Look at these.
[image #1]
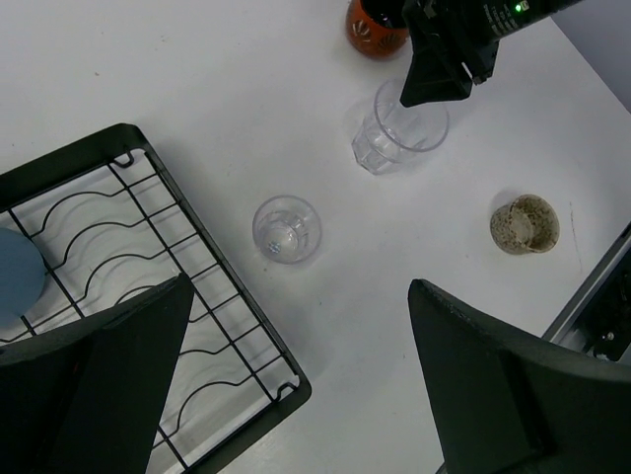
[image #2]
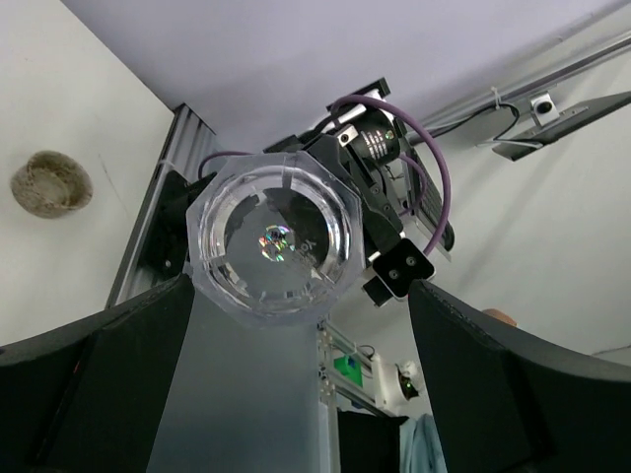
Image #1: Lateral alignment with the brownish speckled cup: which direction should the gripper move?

Right

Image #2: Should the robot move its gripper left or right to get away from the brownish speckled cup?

Right

